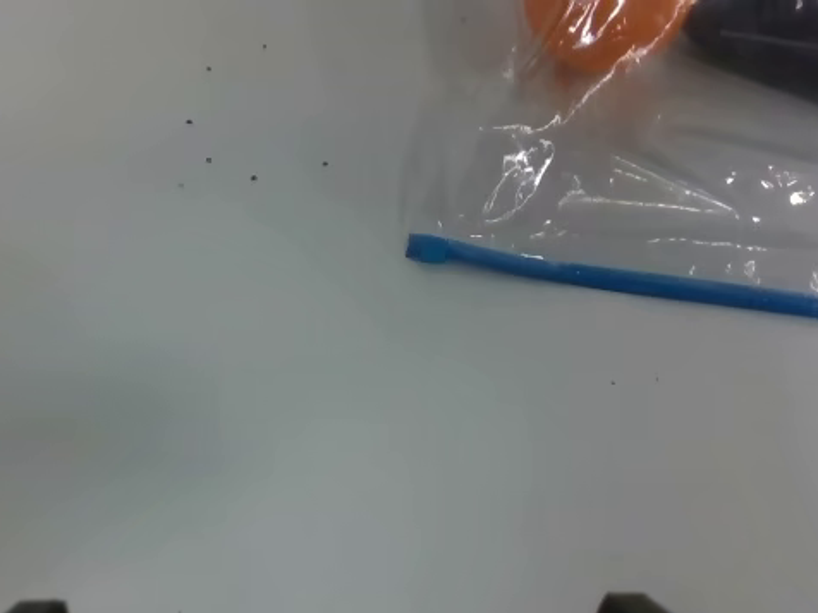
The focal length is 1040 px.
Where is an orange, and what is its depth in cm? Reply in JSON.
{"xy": [586, 35], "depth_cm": 49.0}
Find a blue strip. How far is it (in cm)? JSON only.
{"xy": [425, 248], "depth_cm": 45.5}
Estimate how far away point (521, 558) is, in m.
0.391
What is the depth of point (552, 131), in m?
0.487
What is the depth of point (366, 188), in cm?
46.9
